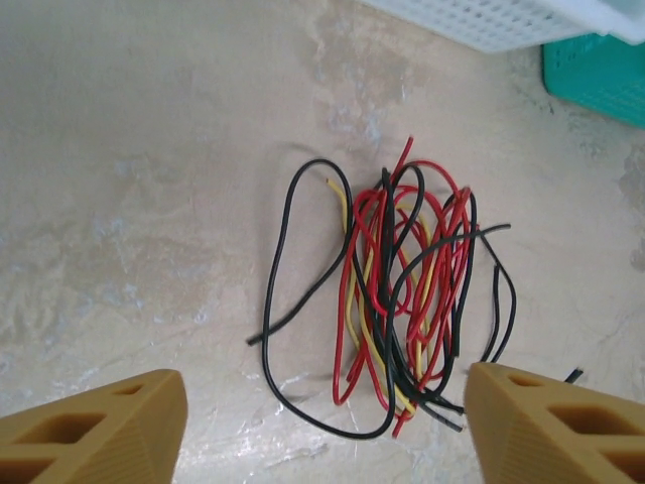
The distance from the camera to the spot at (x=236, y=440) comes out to 21.1 cm.
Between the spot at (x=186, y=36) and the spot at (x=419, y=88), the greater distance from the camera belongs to the spot at (x=419, y=88).
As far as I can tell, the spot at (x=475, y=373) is 8.8 cm from the camera.
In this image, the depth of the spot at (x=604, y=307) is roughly 39.3 cm.
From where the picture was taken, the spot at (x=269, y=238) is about 22.8 cm away.
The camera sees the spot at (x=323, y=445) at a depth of 23.6 cm.
